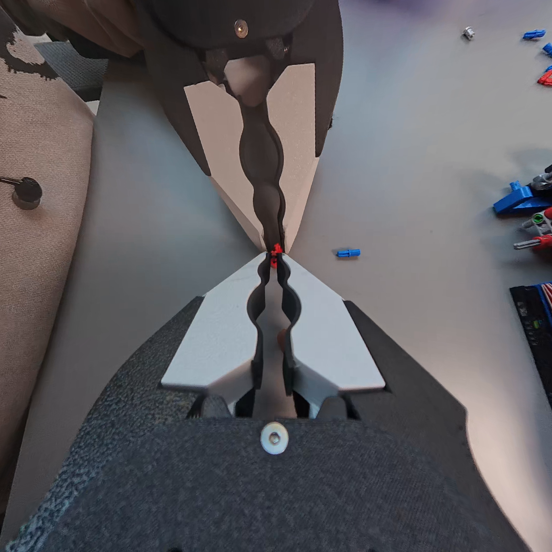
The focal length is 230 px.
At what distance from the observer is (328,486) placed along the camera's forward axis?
4.3 cm

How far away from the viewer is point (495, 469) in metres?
0.14

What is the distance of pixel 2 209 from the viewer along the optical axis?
0.451 ft

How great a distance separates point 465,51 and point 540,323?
25.3 cm

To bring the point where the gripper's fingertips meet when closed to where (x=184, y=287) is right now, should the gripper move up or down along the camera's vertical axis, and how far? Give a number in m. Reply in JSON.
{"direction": "down", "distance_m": 0.023}

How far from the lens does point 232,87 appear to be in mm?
132

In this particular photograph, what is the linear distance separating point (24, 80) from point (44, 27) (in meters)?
0.12

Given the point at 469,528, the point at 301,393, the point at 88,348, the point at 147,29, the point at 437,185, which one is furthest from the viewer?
the point at 437,185

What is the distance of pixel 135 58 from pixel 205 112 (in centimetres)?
19.3

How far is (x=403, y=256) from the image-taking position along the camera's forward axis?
6.69 inches

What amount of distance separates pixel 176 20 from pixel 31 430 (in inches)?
9.34

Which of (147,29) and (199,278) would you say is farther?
(199,278)

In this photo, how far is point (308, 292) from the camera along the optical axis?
0.324 ft

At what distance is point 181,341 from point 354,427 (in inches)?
2.20

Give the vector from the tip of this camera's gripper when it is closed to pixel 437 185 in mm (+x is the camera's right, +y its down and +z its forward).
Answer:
(128, -58, 32)

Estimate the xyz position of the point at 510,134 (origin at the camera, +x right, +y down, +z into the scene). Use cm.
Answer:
(19.7, -11.8, 19.5)

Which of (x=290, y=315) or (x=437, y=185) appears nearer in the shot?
(x=290, y=315)

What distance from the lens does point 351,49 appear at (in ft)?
0.73

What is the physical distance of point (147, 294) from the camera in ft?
0.55

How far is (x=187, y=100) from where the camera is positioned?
4.48 inches

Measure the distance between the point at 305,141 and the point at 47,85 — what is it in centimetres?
20.0

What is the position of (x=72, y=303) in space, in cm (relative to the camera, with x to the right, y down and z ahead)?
(-14.5, 2.0, 16.5)

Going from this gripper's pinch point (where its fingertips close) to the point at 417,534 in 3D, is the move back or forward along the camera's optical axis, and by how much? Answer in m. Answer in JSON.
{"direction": "back", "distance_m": 0.115}

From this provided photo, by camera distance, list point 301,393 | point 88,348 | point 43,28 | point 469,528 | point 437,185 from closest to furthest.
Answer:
1. point 469,528
2. point 301,393
3. point 88,348
4. point 437,185
5. point 43,28

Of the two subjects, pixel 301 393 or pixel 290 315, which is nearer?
pixel 301 393

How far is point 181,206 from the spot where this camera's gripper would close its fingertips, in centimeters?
9.1

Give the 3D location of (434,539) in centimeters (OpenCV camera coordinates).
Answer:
(2.6, 4.3, 3.8)
